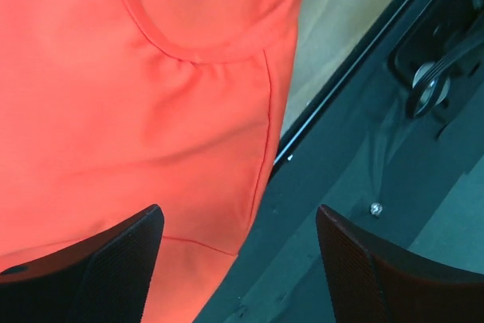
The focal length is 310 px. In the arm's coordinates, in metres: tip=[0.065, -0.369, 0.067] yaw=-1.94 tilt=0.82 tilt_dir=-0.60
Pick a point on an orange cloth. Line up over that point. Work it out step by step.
Orange cloth: at (141, 87)
Where the gripper would land: (220, 195)
Offset right in the image ≈ -0.046 m
Offset up in the image ≈ 0.067 m
Image right, in the arm's axes = (cos(yaw), sin(yaw)) = (cos(-1.94), sin(-1.94)) = (-0.361, -0.933)
Image up, in the arm's axes = (-sin(yaw), cos(yaw)) = (0.933, -0.361)
Move = offset right × image right + offset up × image up = -0.046 × (-0.361, -0.933) + 0.067 × (0.933, -0.361) = (0.079, 0.019) m
New position = tip + move = (0.065, -0.369) + (0.079, 0.019) = (0.144, -0.350) m
Distance to move = √(0.079² + 0.019²) = 0.081 m
Lined up already (within 0.02 m)? 0.081 ≥ 0.02, so no
